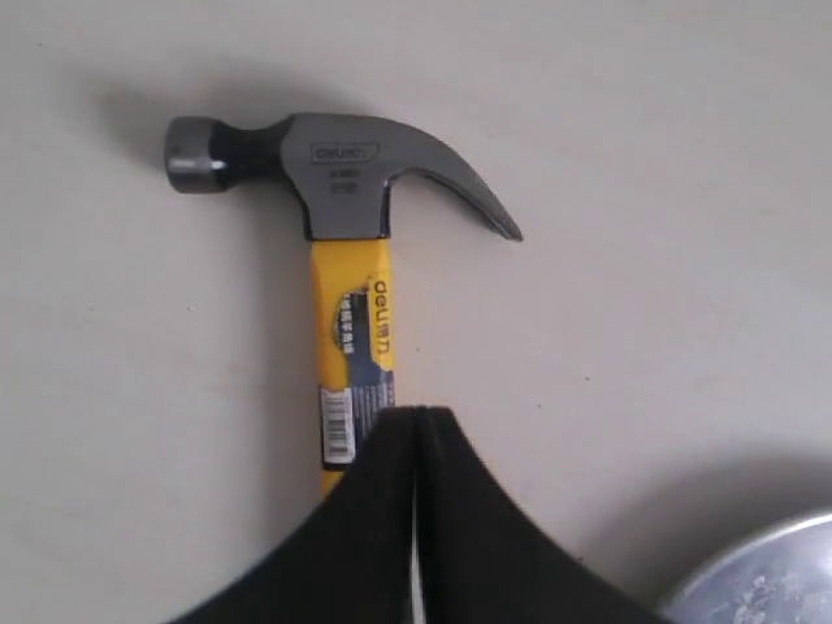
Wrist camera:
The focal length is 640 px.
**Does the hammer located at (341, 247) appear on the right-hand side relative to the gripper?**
No

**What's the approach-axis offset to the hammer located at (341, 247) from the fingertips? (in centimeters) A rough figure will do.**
About 8 cm.

